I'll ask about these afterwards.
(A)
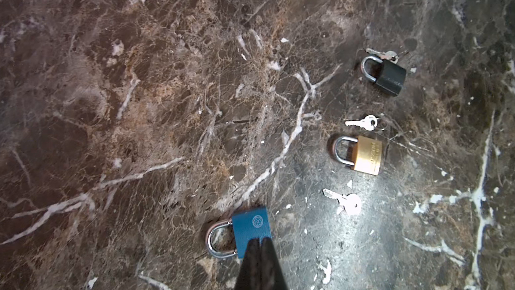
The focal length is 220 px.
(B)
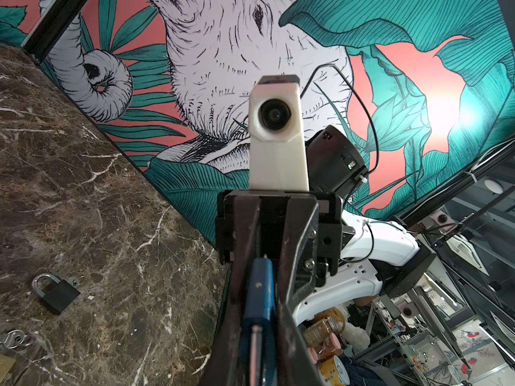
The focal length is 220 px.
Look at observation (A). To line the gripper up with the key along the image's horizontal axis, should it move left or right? Right.
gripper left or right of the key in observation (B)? Right.
